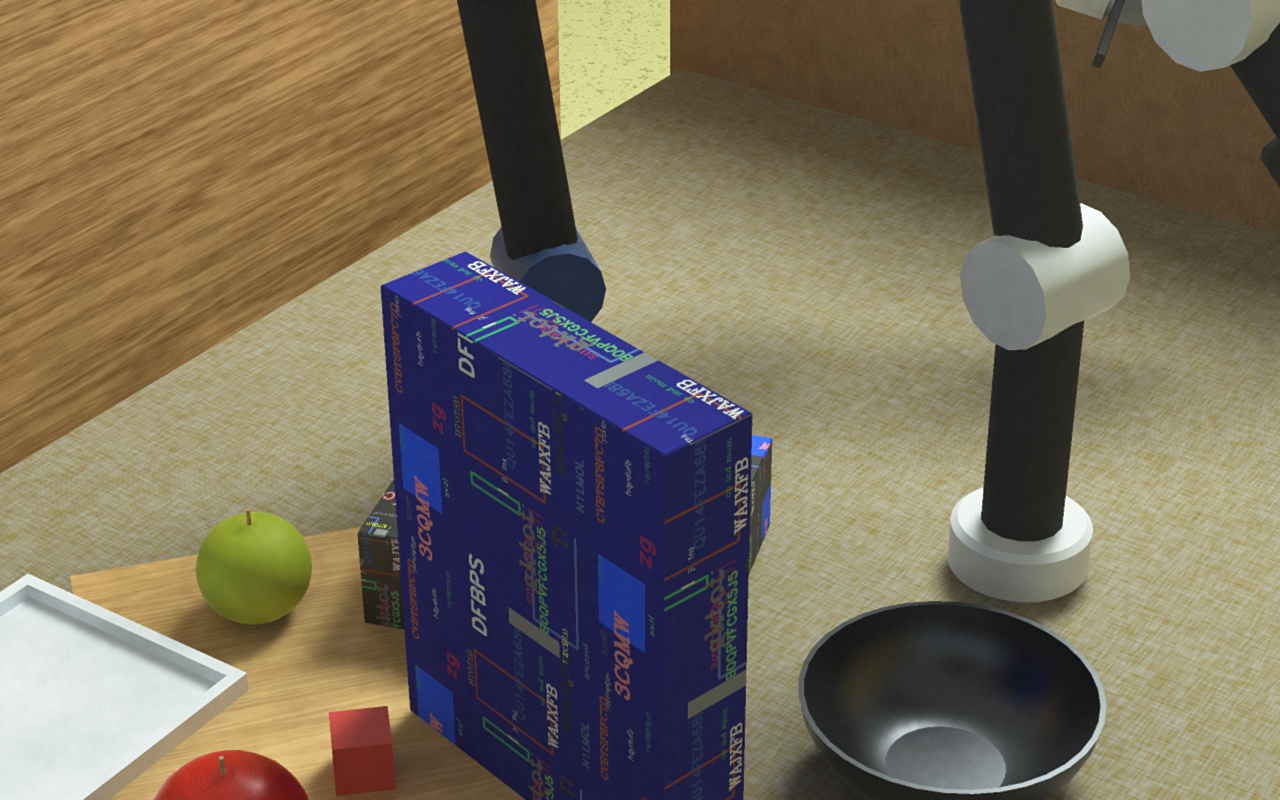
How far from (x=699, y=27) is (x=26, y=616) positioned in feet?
2.898

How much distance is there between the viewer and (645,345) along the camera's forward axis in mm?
1679

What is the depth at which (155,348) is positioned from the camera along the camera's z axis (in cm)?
185.4

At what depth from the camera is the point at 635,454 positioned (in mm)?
1078

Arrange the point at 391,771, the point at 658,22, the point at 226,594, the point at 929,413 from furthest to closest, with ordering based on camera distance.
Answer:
the point at 658,22 > the point at 929,413 > the point at 226,594 > the point at 391,771

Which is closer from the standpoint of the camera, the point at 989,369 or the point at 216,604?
the point at 216,604

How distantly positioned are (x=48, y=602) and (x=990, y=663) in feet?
1.801

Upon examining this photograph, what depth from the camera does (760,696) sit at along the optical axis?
1.347m

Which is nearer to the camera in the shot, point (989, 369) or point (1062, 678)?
point (1062, 678)

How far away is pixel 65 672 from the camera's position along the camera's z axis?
136.3cm

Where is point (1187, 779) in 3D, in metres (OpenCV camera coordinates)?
(0.292, 0.203, 1.286)

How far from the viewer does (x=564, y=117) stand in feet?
11.425

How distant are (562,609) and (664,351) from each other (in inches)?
20.44

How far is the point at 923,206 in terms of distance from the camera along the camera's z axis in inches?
73.14

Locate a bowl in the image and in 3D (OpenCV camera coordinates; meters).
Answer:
[950,704], at (0.171, 0.168, 1.328)

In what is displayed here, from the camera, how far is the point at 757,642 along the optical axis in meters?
1.389

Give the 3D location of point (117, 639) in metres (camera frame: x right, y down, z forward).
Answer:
(-0.302, 0.138, 1.389)

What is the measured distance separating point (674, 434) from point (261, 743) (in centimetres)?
36.8
